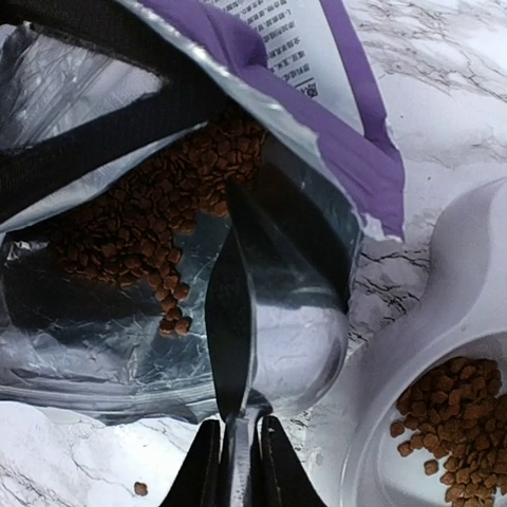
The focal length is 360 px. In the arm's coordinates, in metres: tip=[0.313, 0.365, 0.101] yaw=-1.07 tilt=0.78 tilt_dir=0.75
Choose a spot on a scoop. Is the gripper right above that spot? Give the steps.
Scoop: at (277, 324)
Where the gripper would land: (240, 435)
Offset right in the picture ≈ 0.012 m
Offset up in the picture ≈ 0.031 m
Picture right, in the arm's axes = (cos(yaw), sin(yaw)) = (cos(-1.07), sin(-1.07)) = (0.480, -0.877)
Picture up, in the arm's axes = (-sin(yaw), cos(yaw)) = (0.877, 0.480)
Move = offset right * picture right + offset up * picture up = 0.012 * (0.480, -0.877) + 0.031 * (0.877, 0.480) = (0.033, 0.004) m
New position = tip + move = (0.313, 0.365) + (0.033, 0.004) = (0.346, 0.369) m
Distance to move = sqrt(0.033^2 + 0.004^2) = 0.033 m
Lined up (within 0.02 m)? 0.033 >= 0.02, so no
